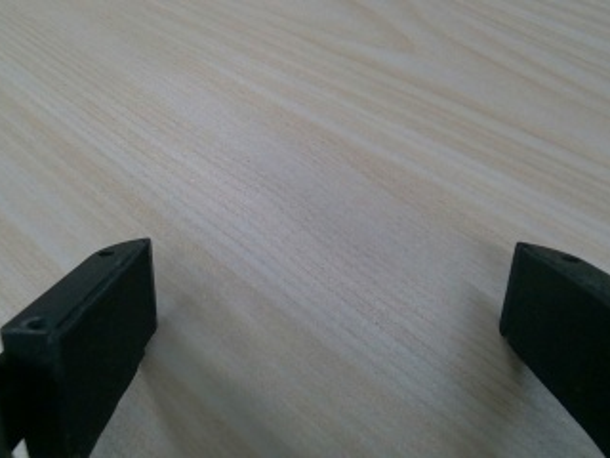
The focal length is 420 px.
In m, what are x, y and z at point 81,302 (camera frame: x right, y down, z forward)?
(-0.033, 0.011, 0.060)

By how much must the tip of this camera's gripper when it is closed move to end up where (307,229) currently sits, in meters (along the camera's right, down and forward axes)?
(-0.003, -0.006, 0.002)

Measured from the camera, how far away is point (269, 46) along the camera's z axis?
149 mm

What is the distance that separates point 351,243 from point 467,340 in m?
0.037

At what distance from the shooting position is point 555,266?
75 millimetres

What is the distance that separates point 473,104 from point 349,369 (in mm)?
96

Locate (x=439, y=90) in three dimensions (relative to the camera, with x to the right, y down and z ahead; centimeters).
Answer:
(4.5, -4.7, 14.1)

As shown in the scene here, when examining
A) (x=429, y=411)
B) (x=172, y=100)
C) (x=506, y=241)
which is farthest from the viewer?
(x=172, y=100)

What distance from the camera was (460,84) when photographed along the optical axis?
14.3 cm

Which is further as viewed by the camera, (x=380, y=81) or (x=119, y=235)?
(x=380, y=81)

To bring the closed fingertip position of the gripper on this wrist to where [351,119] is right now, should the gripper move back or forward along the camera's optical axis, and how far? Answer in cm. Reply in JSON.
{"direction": "forward", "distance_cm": 2.1}

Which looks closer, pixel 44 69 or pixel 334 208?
pixel 334 208

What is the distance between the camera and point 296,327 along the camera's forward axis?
4.01 inches

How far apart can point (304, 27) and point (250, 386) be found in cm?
12.7

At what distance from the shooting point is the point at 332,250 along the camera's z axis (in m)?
0.112

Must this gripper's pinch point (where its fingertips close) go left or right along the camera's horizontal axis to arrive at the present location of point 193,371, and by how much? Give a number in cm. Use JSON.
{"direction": "left", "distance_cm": 3.0}

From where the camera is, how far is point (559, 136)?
13.3 centimetres

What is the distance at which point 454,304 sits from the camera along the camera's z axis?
0.348 ft

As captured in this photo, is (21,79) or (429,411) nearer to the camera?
(429,411)

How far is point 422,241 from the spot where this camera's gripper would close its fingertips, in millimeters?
28

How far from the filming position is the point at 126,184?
0.119m

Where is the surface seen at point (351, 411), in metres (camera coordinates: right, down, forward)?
(0.010, 0.041, 0.093)

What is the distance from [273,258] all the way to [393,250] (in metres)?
0.032

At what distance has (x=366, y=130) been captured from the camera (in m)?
0.132

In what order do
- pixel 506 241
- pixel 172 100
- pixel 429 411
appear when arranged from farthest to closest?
pixel 172 100, pixel 506 241, pixel 429 411

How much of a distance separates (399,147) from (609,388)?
0.273 ft

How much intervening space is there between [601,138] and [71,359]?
15.5cm
